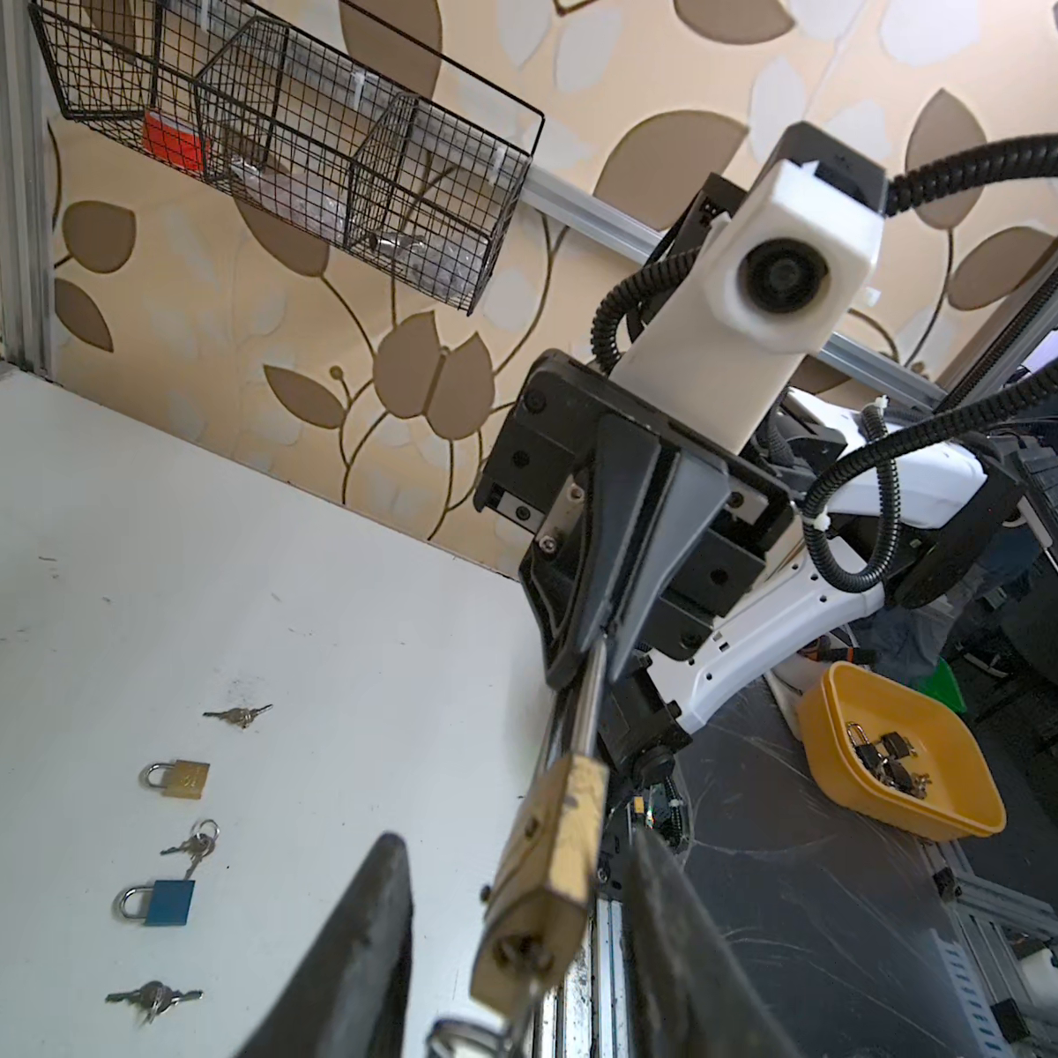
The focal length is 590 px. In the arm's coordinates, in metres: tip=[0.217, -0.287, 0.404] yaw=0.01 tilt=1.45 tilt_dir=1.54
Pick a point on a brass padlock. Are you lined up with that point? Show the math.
Brass padlock: at (548, 825)
Going straight down, the gripper lands at: (518, 870)
Gap right in the image ≈ 0.002 m
Gap up in the image ≈ 0.002 m
Image right, in the arm's axes = (cos(yaw), sin(yaw)) = (cos(0.01), sin(0.01)) = (1.000, 0.010)
Image up, in the arm's axes = (-sin(yaw), cos(yaw)) = (-0.010, 1.000)
Move = gap right * image right + gap up * image up = 0.002 * (1.000, 0.010) + 0.002 * (-0.010, 1.000) = (0.002, 0.002) m
New position = tip + move = (0.217, -0.287) + (0.002, 0.002) = (0.219, -0.285) m
Length of the move = sqrt(0.002^2 + 0.002^2) = 0.003 m
Lined up (within 0.02 m)? 0.003 < 0.02, so yes
